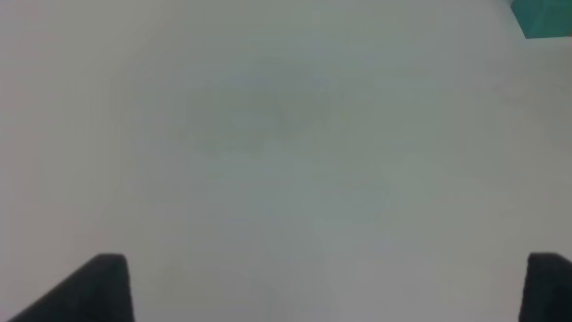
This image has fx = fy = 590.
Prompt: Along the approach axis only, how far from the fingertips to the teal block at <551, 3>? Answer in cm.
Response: 36.6

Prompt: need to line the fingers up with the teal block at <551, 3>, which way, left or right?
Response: right

